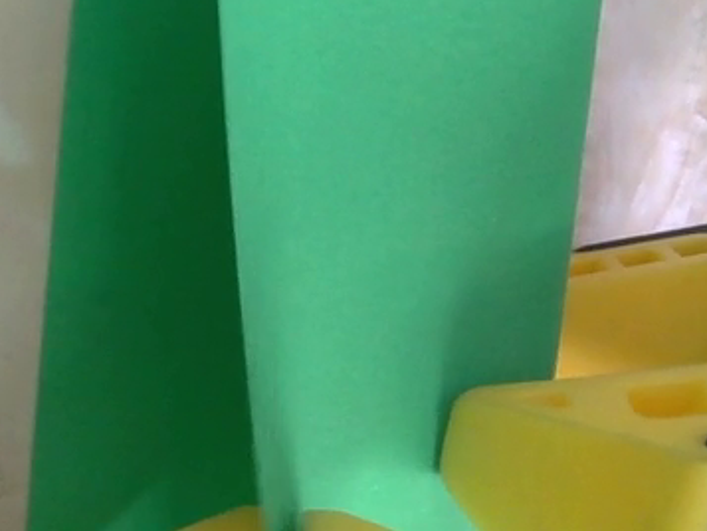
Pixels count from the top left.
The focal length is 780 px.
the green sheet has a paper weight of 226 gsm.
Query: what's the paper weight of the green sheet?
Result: 226 gsm
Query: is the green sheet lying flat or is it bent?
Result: it's bent, with part of it standing up.
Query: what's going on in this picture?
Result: a close-up of a green sheet that looks like paper, with yellow gripper parts beside it and a pale mottled surface behind.
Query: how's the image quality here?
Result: a bit soft and grainy
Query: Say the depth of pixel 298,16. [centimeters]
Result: 8.4 cm
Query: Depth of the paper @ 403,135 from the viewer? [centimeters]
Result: 9.8 cm
